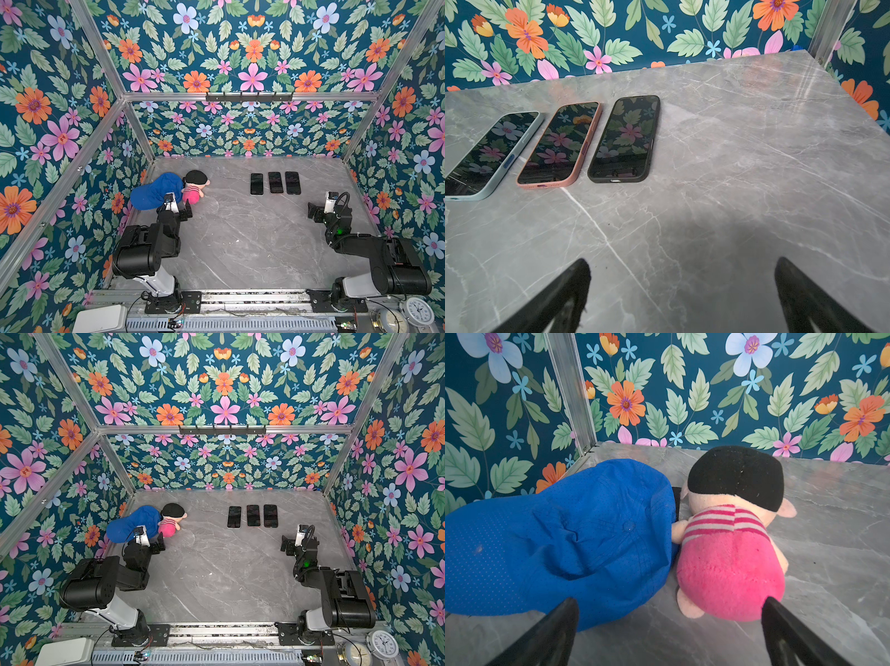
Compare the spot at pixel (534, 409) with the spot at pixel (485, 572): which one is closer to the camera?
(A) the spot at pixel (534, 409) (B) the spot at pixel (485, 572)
B
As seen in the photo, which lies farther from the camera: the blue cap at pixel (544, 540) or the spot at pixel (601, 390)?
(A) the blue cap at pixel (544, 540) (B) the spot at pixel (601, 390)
B
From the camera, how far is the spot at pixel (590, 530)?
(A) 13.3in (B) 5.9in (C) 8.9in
C
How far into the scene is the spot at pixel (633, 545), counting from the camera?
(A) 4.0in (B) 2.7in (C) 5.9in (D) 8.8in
D
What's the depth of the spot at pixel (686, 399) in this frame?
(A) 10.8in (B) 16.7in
B
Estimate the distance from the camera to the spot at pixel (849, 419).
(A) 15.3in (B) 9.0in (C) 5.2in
A
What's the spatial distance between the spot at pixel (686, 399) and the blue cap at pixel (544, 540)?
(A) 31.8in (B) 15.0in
B
